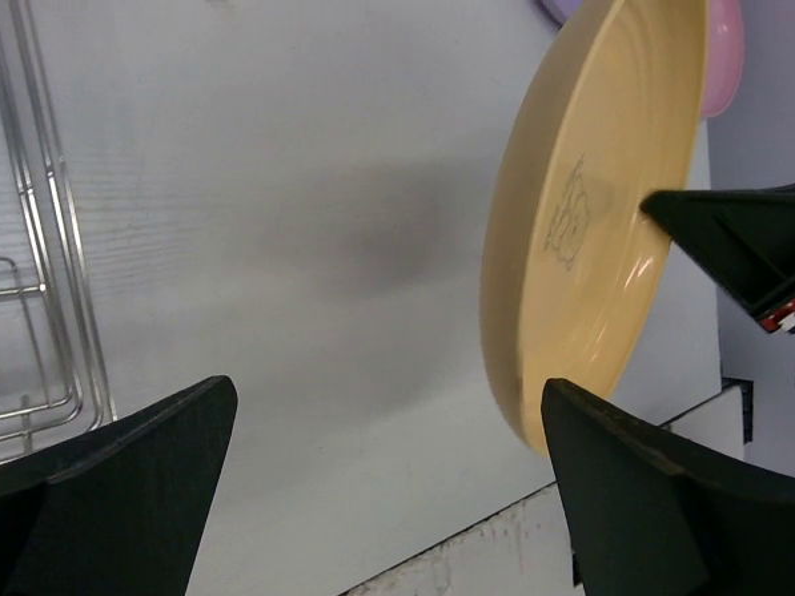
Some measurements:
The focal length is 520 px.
Suppose you stand behind the camera facing the same way. Which shoulder, left or right, is the dish rack at (47, 379) closer to?
A: right
B: left
Answer: B
If you covered the half of the photo that doesn't show the part of the dish rack at (47, 379), which half would stay visible, right or left?
A: left
B: right
Answer: A
